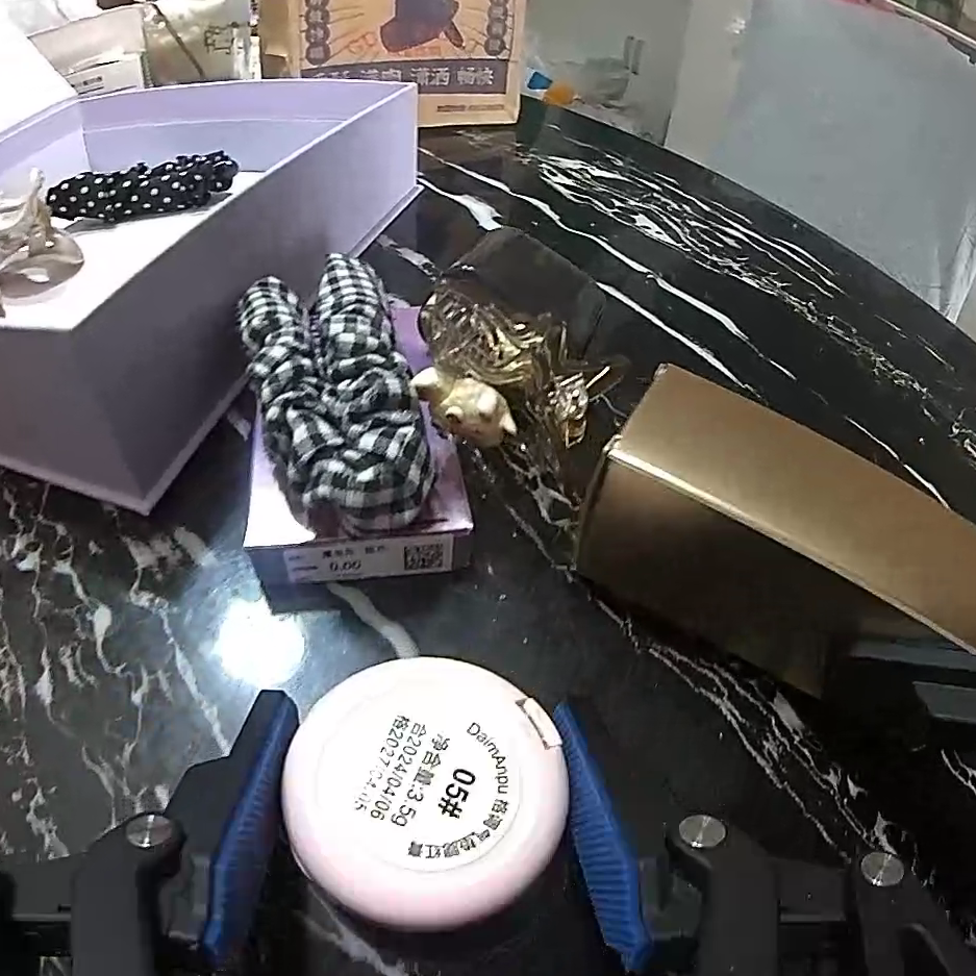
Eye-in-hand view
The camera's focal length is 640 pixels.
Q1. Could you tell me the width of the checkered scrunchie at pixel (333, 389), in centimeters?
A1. 3.4 cm.

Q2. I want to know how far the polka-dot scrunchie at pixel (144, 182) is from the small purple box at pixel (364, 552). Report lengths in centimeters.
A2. 24.2 cm.

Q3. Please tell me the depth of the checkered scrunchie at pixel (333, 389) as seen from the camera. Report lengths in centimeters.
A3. 13.2 cm.

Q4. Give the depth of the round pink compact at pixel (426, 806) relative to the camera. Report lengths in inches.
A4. 3.8 in.

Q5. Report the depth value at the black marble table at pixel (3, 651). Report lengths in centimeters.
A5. 13.4 cm.

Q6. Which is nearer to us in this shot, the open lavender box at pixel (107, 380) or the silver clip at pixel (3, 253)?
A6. The open lavender box.

